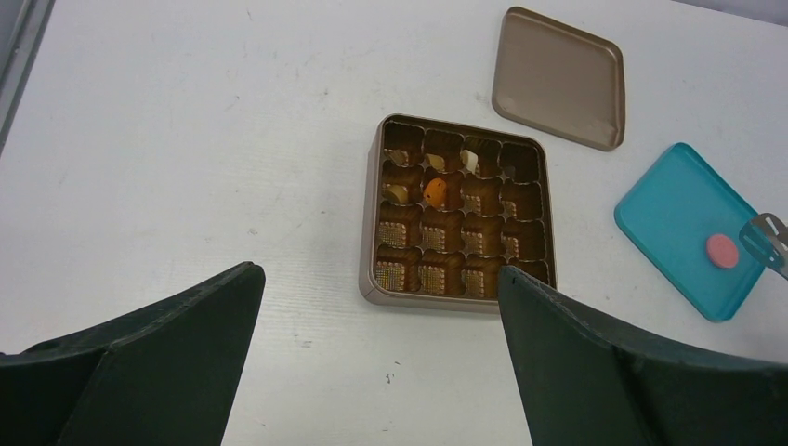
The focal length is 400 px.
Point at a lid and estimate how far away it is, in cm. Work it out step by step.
Position in the image: (558, 80)
Opposite edges: (497, 57), (625, 102)
Size in pixels = sqrt((625 - 497)^2 + (102 - 57)^2) = 136 px
True size: about 19.3 cm
Distance from the camera = focal length * true size / size in pixels = 400 * 19.3 / 136 = 56.8 cm
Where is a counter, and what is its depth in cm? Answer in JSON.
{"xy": [186, 139], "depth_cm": 40.4}
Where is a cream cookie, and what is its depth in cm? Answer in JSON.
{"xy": [470, 160], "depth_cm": 43.4}
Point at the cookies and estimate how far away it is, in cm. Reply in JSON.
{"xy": [433, 191], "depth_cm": 41.0}
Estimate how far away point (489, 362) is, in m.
0.403
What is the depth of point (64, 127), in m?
0.381
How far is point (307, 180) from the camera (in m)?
0.420
